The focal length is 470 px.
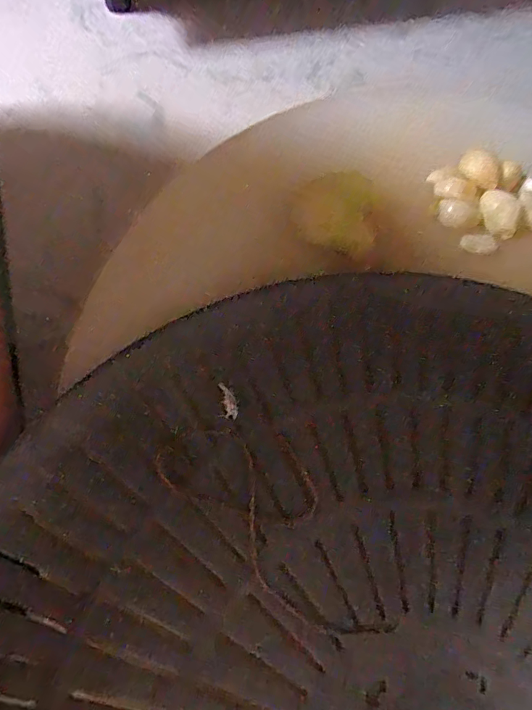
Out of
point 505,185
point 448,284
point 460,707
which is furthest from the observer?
point 505,185

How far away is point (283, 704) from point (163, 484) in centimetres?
10.2

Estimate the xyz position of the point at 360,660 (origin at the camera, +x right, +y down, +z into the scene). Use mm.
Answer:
(40, 130, 199)

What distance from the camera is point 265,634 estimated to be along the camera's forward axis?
200mm

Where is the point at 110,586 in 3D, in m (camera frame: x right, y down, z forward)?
(-0.068, 0.101, 0.204)

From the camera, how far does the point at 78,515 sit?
210mm

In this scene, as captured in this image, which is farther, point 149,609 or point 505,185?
point 505,185

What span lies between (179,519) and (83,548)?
1.70 inches

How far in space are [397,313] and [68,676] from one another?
0.717 ft

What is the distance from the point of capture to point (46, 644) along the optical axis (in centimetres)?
19.4

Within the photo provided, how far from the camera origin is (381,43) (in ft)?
1.269

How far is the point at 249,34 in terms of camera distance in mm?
407

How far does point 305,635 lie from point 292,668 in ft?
0.044

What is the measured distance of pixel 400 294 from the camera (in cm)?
24.5

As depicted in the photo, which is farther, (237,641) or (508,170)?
(508,170)

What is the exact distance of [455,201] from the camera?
27.6 cm

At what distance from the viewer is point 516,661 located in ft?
0.659

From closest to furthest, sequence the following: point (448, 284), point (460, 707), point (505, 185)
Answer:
1. point (460, 707)
2. point (448, 284)
3. point (505, 185)

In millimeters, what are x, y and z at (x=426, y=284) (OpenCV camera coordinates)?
(84, -37, 247)

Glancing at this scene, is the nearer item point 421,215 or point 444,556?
point 444,556

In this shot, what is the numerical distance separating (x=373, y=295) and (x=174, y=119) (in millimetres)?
250

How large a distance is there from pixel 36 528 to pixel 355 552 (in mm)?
142

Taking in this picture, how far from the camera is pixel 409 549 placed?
21.5 centimetres
